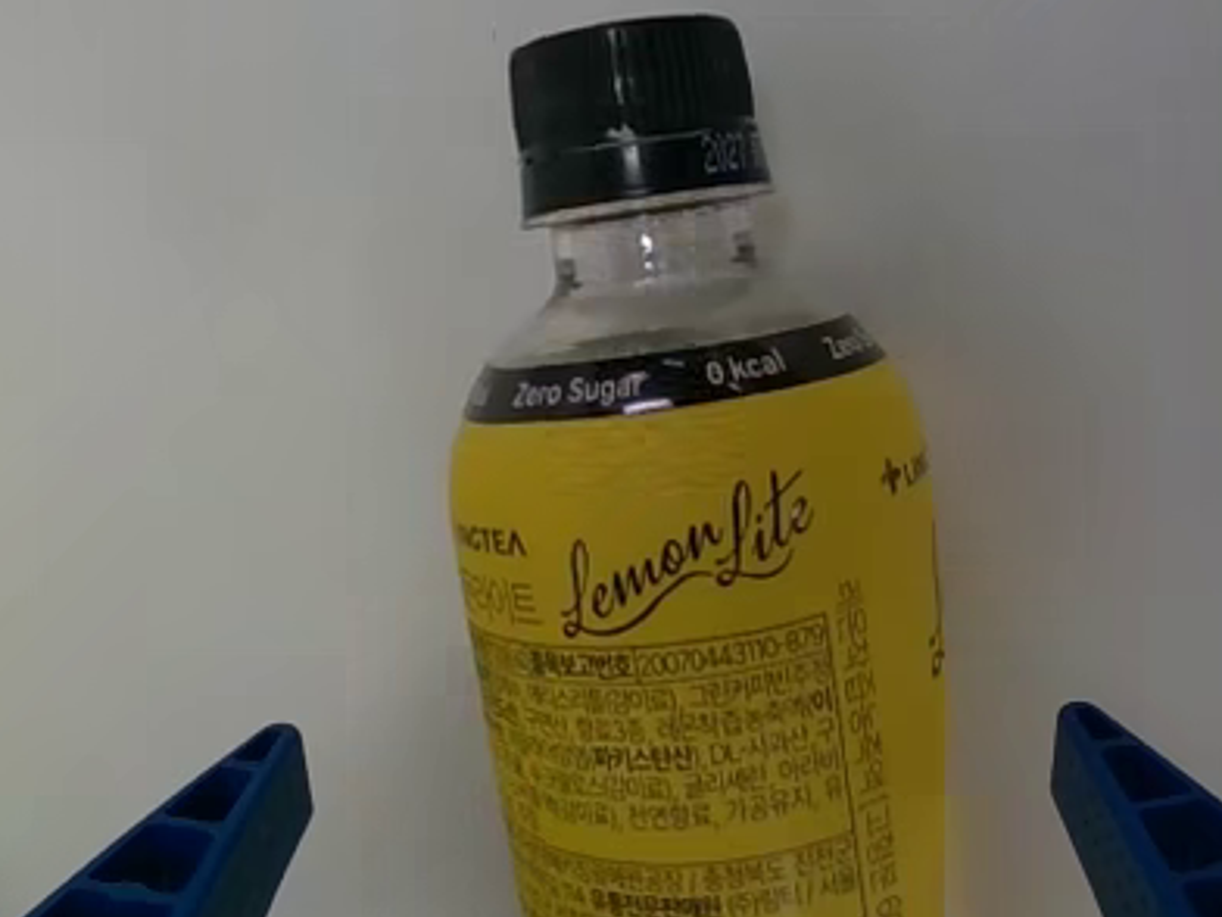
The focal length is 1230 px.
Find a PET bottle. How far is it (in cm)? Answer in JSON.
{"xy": [724, 800], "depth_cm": 13.8}
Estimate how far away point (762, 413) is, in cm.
13.6
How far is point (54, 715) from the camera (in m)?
0.26
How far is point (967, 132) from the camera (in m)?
0.17
